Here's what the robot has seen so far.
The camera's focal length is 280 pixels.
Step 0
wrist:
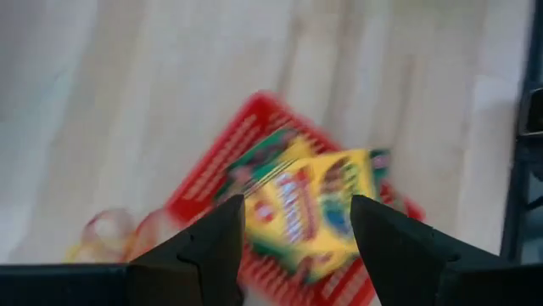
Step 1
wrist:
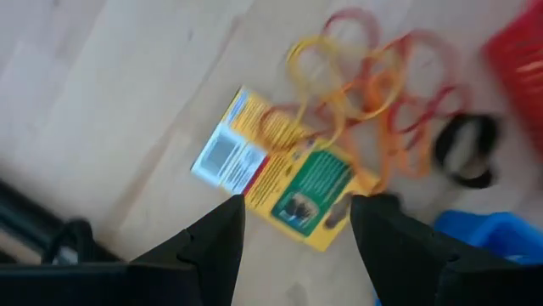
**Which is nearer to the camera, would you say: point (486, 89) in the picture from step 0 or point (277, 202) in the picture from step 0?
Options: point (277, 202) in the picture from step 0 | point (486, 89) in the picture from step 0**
point (277, 202) in the picture from step 0

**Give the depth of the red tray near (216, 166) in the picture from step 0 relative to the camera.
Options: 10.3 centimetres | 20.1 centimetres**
20.1 centimetres

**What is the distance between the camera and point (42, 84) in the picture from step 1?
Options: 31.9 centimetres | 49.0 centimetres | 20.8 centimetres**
20.8 centimetres

